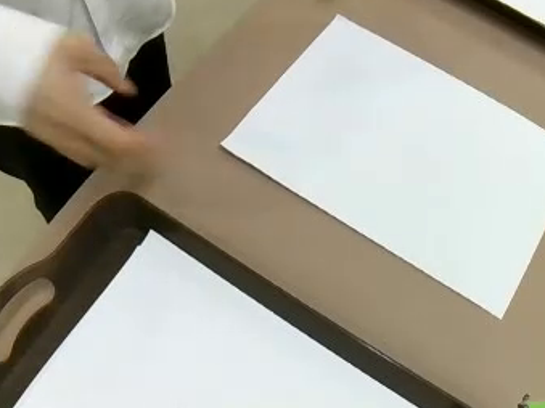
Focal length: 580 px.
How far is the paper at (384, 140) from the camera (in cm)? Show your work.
Actual span ≈ 29.4 cm
Edge pixels: (281, 78), (541, 235)
Span in pixels = √((541 - 281)² + (235 - 78)²) = 304 px
Depth = focal length × actual span / span in pixels = 580 × 29.4 / 304 = 56.1 cm
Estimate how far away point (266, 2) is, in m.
0.603
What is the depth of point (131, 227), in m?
0.479
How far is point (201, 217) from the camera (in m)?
0.495
